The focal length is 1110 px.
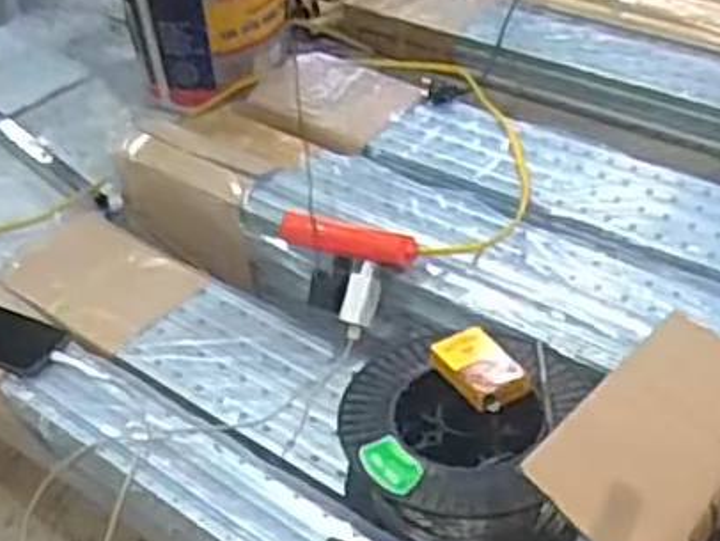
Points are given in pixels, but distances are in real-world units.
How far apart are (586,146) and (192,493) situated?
0.794 metres

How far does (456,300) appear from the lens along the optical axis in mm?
1225

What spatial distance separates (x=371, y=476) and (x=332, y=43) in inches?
45.84

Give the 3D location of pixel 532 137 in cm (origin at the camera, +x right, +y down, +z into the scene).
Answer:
(24.4, -18.7, 158.9)

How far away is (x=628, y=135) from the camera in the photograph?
1669mm

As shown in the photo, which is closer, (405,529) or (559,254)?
(405,529)

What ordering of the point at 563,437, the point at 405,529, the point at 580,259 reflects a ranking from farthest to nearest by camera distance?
the point at 580,259 > the point at 405,529 > the point at 563,437

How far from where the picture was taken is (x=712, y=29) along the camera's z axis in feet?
5.576

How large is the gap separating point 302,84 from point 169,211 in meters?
0.317

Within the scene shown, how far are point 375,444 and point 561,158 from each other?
65.7cm

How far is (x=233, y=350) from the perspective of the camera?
4.180ft

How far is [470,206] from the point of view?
147.4 centimetres

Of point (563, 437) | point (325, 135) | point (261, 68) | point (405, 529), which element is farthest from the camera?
point (261, 68)

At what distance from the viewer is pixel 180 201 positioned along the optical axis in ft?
4.717

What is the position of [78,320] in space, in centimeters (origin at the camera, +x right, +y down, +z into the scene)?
(-33.9, 6.0, 133.0)

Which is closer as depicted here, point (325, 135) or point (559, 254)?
point (559, 254)

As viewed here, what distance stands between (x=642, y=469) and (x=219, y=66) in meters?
1.129

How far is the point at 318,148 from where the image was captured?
5.190 feet

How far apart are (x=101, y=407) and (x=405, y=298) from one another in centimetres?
36.6

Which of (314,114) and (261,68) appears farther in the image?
(261,68)

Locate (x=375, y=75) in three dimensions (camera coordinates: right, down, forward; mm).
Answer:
(23, -298, 1721)

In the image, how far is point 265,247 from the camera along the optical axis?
1.349 m

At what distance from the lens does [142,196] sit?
5.011 ft
